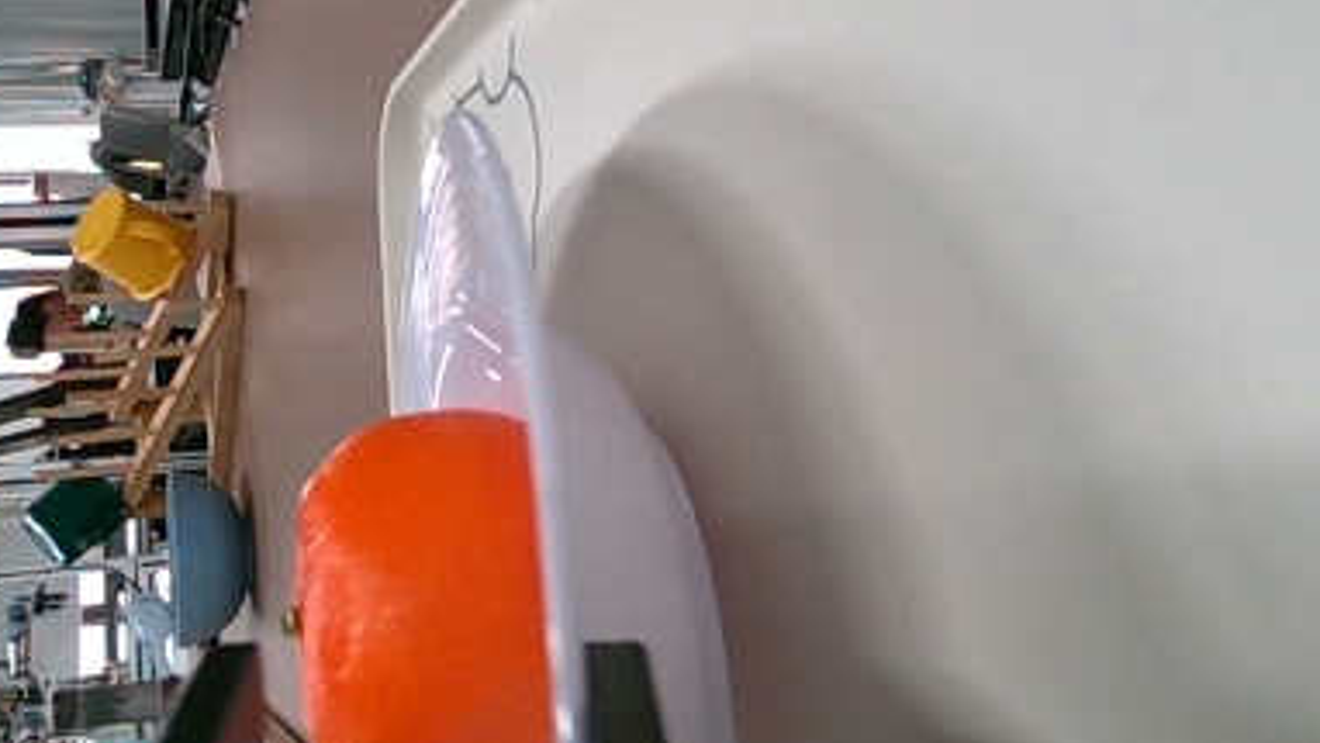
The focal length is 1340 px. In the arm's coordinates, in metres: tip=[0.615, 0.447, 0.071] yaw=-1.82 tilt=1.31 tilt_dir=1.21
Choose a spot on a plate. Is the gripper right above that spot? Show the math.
Plate: at (640, 561)
Where the gripper would land: (882, 654)
Error right in the image: about -0.011 m
Error up in the image: about 0.013 m
Image right, in the arm's axes = (cos(yaw), sin(yaw)) = (cos(-1.82), sin(-1.82)) = (-0.247, -0.969)
Image up, in the arm's axes = (-sin(yaw), cos(yaw)) = (0.969, -0.247)
Move = error right * image right + error up * image up = -0.011 * (-0.247, -0.969) + 0.013 * (0.969, -0.247) = (0.015, 0.007) m
Target = tip + move = (0.615, 0.447) + (0.015, 0.007) = (0.630, 0.454) m
Length of the move = sqrt(0.015^2 + 0.007^2) = 0.017 m
Lined up (within 0.02 m)? 0.017 < 0.02, so yes
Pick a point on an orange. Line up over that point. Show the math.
Orange: at (423, 603)
Where the gripper would land: (882, 654)
Error right in the image: about -0.037 m
Error up in the image: about 0.002 m
Image right, in the arm's axes = (cos(yaw), sin(yaw)) = (cos(-1.82), sin(-1.82)) = (-0.247, -0.969)
Image up, in the arm's axes = (-sin(yaw), cos(yaw)) = (0.969, -0.247)
Move = error right * image right + error up * image up = -0.037 * (-0.247, -0.969) + 0.002 * (0.969, -0.247) = (0.011, 0.035) m
Target = tip + move = (0.615, 0.447) + (0.011, 0.035) = (0.626, 0.482) m
Length of the move = sqrt(0.011^2 + 0.035^2) = 0.037 m
Already lined up (within 0.02 m)? 0.037 >= 0.02, so no
